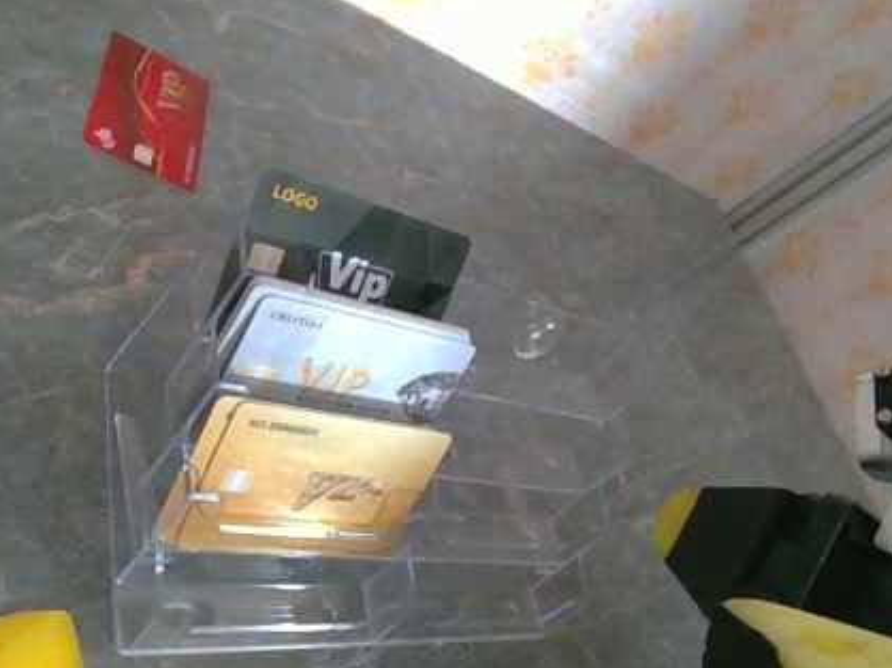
Which way does the gold card at x=308, y=487 have to go in the picture to reach the silver card at x=338, y=346? Up or down? Format: JSON -> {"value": "up"}
Is the gripper horizontally offset to the right of the black card at x=351, y=250? Format: JSON -> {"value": true}
To be horizontally centred in the wrist-camera photo, does the gold card at x=308, y=487 need to move right or left? Format: JSON -> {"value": "right"}
If the robot moves its gripper to the left, does the gripper head away from the silver card at x=338, y=346? Format: JSON -> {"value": false}
Toward the black card at x=351, y=250, does the gold card at x=308, y=487 need to move up or down in the image? Format: JSON -> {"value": "up"}
